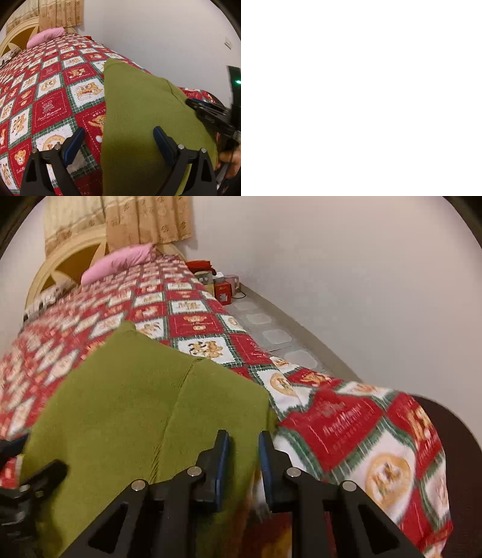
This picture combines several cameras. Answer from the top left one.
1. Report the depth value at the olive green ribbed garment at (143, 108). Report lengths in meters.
0.123 m
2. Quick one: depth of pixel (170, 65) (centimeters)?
86.5 cm
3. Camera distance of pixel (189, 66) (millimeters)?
681 mm
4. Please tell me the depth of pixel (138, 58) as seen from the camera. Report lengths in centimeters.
121.6 cm
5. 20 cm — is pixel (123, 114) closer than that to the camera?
yes
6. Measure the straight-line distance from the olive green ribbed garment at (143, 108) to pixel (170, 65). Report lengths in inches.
40.8 in
